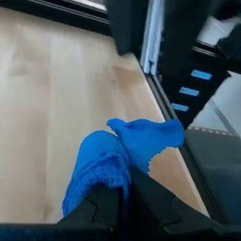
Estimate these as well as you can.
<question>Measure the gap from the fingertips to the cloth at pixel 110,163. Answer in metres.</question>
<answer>0.020</answer>
